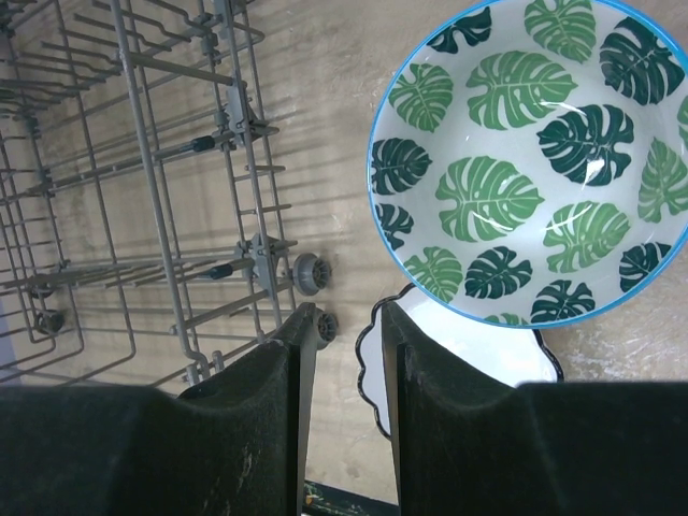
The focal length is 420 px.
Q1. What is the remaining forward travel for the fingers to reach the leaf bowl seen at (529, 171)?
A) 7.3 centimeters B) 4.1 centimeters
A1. A

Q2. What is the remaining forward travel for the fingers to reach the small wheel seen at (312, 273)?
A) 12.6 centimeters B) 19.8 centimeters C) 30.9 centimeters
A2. A

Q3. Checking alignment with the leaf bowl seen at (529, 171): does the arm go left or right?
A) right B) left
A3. A

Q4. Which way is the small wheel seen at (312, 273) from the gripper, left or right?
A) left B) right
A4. A

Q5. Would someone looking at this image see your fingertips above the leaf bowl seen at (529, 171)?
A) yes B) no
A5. B

